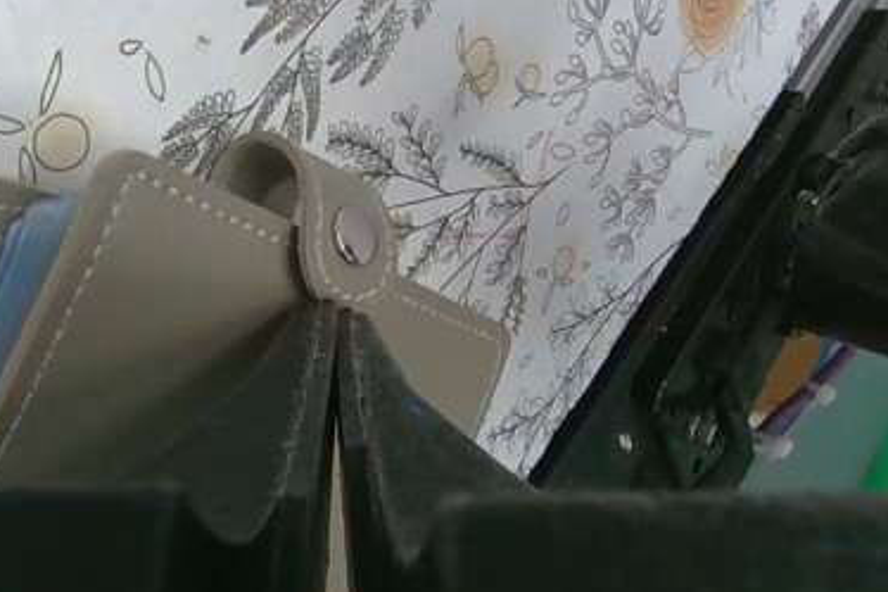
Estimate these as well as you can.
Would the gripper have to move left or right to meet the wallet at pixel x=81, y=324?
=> left
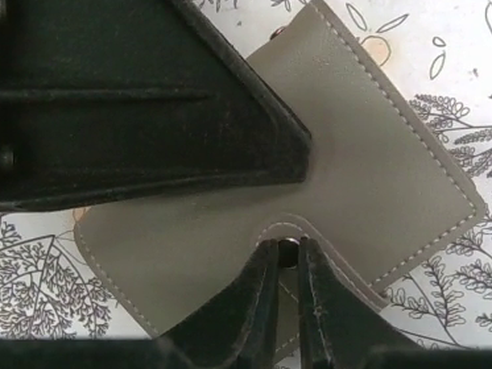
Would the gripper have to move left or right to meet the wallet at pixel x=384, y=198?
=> right
